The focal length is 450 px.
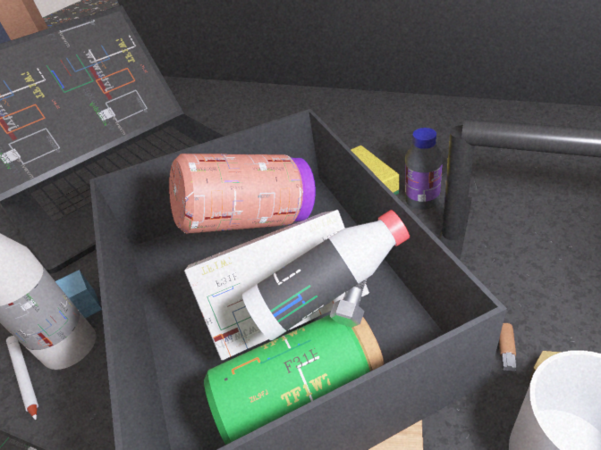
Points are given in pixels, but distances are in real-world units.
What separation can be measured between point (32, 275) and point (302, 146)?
370 millimetres

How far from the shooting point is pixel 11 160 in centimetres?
78.5

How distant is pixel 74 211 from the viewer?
28.60 inches

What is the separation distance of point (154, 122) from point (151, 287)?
1.405ft

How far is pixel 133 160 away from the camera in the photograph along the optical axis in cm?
81.5

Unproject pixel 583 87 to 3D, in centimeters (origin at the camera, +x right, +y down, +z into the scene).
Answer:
(49.1, -23.8, 73.6)

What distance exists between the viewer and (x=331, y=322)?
412 millimetres

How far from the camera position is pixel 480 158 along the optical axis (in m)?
0.69

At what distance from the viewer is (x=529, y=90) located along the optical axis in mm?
778

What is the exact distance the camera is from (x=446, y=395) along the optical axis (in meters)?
0.40

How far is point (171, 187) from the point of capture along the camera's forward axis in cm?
47.2

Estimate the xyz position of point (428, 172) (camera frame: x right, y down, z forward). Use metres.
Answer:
(0.170, -0.069, 0.578)

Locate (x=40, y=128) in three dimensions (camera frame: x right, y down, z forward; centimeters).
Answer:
(-44.1, -16.6, 80.4)

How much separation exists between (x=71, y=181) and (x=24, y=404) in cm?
41.0

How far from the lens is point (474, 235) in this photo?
56.9 cm
